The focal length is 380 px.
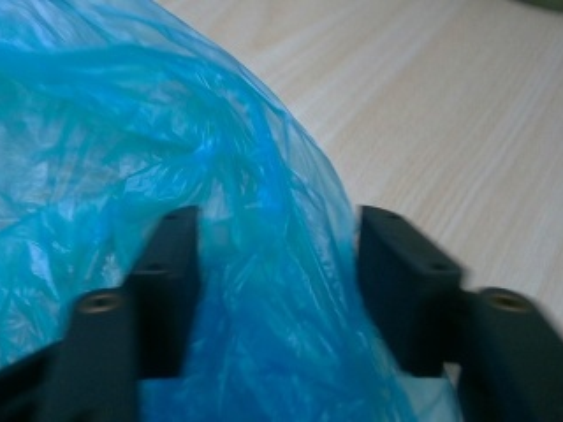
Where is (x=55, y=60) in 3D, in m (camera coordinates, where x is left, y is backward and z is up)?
(0.088, -0.140, 0.058)

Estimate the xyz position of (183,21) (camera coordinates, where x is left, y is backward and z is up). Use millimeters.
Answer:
(42, -161, 82)

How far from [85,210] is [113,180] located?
13 millimetres

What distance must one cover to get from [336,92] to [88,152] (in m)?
0.095

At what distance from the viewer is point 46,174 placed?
4.46 inches

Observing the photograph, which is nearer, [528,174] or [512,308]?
[512,308]

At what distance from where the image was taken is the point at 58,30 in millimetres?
148

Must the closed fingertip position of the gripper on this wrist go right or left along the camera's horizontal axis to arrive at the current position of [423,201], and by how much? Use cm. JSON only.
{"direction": "right", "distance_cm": 4.6}

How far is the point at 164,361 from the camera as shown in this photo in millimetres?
73

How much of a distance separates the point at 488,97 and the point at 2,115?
0.608ft

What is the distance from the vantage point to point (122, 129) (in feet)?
0.419

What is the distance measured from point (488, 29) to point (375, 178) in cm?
11.3

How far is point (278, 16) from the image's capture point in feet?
0.570

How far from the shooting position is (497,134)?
15.2 cm

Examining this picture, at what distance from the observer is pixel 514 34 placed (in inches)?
7.37

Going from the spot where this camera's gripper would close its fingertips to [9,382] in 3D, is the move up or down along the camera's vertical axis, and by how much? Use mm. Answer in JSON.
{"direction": "down", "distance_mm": 21}

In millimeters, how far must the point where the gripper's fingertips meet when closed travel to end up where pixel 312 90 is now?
66

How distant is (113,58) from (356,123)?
0.320 ft

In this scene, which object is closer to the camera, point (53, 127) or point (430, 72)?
point (53, 127)

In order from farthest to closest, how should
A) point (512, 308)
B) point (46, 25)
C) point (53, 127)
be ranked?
point (46, 25)
point (53, 127)
point (512, 308)

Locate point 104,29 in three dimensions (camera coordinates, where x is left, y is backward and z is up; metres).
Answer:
(0.074, -0.153, 0.076)

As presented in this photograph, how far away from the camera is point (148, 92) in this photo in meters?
0.138

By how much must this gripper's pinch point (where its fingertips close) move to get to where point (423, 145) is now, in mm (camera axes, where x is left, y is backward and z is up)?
(-51, -31, 31)

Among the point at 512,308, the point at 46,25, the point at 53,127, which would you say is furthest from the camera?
the point at 46,25

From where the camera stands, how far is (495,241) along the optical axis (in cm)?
12.7

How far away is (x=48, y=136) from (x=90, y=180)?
2.7 cm

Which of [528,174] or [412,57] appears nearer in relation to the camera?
[528,174]
